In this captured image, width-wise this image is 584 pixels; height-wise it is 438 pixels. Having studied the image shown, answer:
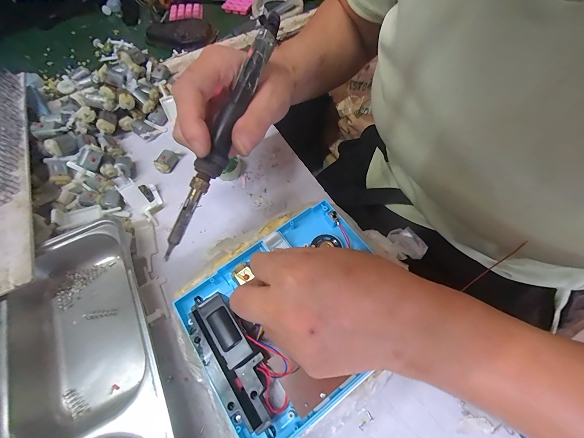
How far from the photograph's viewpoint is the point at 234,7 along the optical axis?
0.495 m

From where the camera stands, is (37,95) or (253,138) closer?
(253,138)

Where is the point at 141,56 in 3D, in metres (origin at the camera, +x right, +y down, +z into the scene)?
(-0.216, -0.234, 0.375)

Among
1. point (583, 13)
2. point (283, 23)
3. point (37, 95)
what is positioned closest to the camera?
point (583, 13)

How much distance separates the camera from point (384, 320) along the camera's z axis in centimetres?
14.5

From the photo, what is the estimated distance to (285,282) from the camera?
15.1 centimetres

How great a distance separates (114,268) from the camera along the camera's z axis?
0.273 metres

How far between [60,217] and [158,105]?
19.0 cm

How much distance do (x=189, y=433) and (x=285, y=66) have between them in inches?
12.74

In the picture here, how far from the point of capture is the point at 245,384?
0.180m

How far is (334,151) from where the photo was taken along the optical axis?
1021mm

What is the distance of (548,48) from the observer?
146 millimetres

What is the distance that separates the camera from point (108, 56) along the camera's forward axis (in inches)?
17.06

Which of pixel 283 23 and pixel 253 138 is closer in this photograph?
pixel 253 138

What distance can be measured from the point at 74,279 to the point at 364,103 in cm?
81.3

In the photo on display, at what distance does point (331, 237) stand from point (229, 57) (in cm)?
16.6

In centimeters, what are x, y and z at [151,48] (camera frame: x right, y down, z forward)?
(-23.3, -28.2, 43.2)

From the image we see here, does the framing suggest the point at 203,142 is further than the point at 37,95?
No

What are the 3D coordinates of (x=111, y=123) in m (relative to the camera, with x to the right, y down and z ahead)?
(-0.230, -0.122, 0.332)

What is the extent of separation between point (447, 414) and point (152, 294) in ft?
0.917

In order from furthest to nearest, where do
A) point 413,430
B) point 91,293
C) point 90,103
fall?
point 90,103 > point 91,293 > point 413,430

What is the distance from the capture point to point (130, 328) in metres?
0.247

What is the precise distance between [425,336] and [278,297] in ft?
0.274
